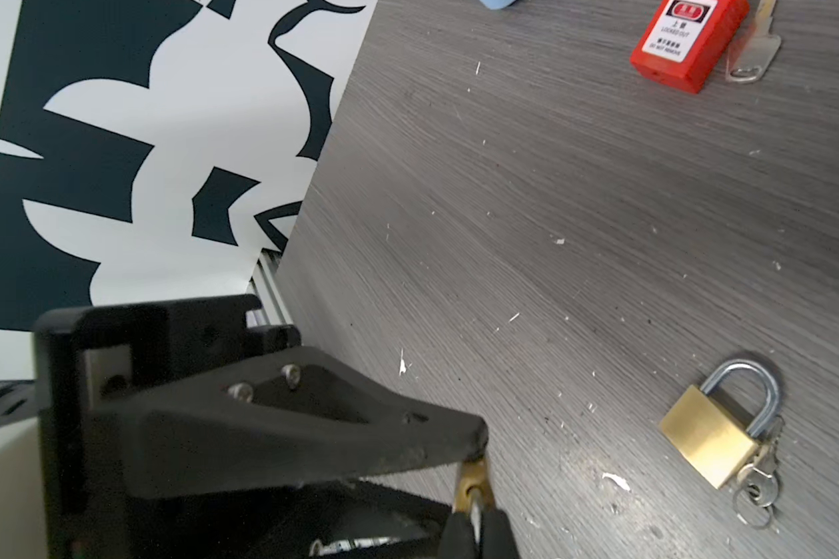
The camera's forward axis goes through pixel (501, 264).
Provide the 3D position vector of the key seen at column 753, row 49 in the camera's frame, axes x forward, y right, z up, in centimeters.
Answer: 22.3, 13.7, 10.6
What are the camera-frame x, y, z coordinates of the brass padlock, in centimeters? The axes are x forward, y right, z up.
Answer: 20.2, 10.4, -6.7
